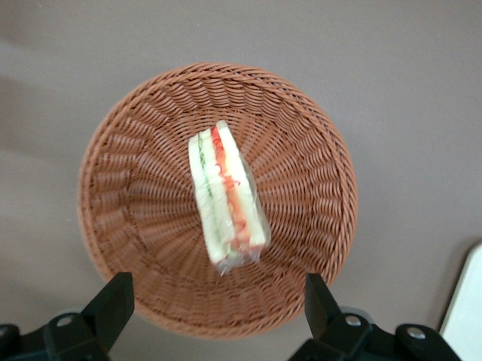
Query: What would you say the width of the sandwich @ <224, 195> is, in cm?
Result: 5.5
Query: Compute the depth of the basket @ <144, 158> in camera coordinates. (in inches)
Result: 13.5
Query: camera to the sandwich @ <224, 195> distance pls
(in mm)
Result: 254
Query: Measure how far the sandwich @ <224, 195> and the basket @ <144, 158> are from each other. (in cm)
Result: 13.9
